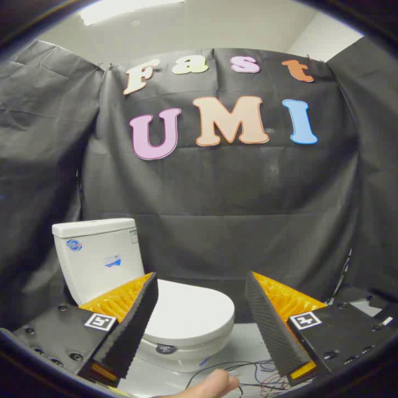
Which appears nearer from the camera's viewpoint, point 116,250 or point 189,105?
point 116,250

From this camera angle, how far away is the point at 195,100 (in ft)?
2.77

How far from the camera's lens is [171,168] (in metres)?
0.90

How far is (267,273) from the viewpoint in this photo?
79.2 cm

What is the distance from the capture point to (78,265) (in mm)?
469

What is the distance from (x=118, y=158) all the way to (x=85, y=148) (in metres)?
0.29

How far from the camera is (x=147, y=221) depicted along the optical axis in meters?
0.91

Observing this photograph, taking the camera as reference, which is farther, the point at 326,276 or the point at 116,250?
the point at 326,276

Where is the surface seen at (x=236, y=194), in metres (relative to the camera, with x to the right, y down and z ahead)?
(0.181, -0.027, 0.856)

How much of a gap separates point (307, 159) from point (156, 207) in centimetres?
83.3

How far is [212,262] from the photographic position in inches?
33.46

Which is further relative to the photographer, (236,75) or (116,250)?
(236,75)

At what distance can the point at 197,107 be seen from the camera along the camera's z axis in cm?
84.9

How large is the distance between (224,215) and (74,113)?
114.4 centimetres

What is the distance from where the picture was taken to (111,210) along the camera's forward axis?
3.069 feet

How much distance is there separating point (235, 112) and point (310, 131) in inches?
16.36

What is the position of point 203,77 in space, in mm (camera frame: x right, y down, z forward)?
(14, -821, 835)
